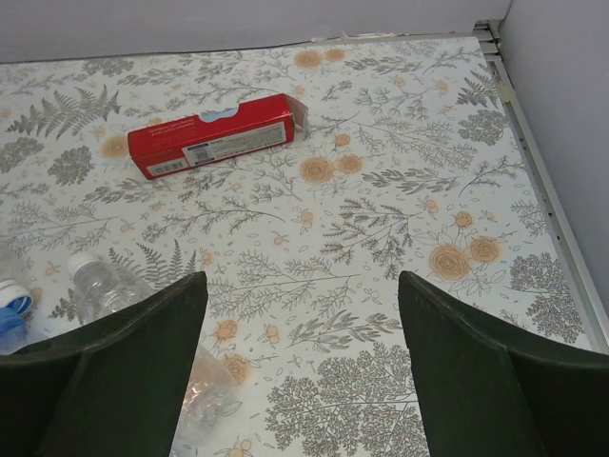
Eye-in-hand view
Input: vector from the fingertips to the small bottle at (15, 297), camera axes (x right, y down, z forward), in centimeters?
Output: (-27.4, 4.3, 20.2)
